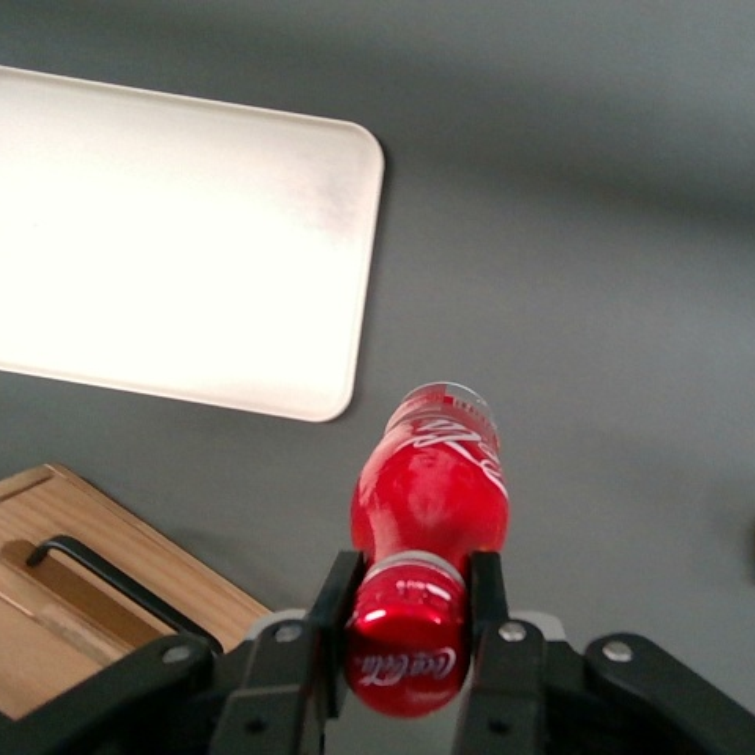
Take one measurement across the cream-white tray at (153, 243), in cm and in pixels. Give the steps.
Physical size ~ 26.9 cm
Edge pixels: (128, 389), (175, 96)
Size in the image = sqrt((175 - 128)**2 + (389 - 96)**2) = 297 px
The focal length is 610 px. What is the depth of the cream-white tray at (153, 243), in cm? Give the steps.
Depth = focal length * physical size / size in the image = 610 * 26.9 / 297 = 55.2 cm
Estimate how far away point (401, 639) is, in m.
0.120
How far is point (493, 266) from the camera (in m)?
0.546
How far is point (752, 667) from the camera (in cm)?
60.4
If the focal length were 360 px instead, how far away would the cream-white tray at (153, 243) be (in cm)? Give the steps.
Depth = focal length * physical size / size in the image = 360 * 26.9 / 297 = 32.6 cm
